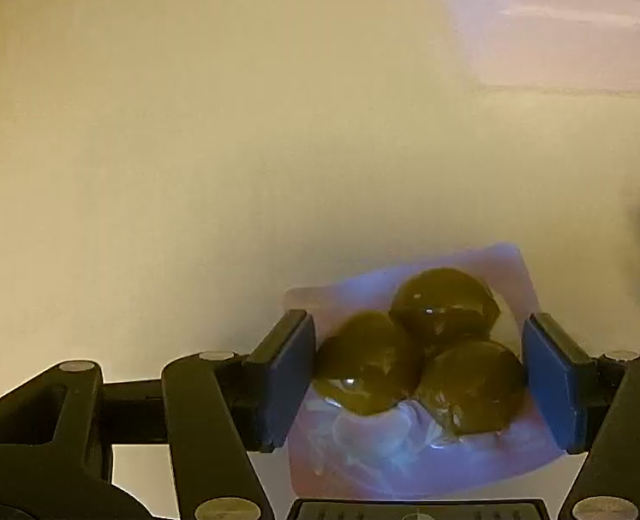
<question>I'd like the distance from the camera to point (499, 17).</question>
<answer>26.2 centimetres.</answer>
<question>Which is closer: point (258, 377), point (578, 134)?</question>
<answer>Point (258, 377).</answer>
<question>is point (322, 61) further away than 10 centimetres from cam
(Y/N)</question>
<answer>Y.</answer>
<question>Please tell me whether point (329, 72) or point (136, 258) is farther from the camera.</question>
<answer>Point (329, 72).</answer>
<question>Tell me how far into the scene point (268, 89) sits, measured from the camera.</question>
<answer>27.9 centimetres.</answer>
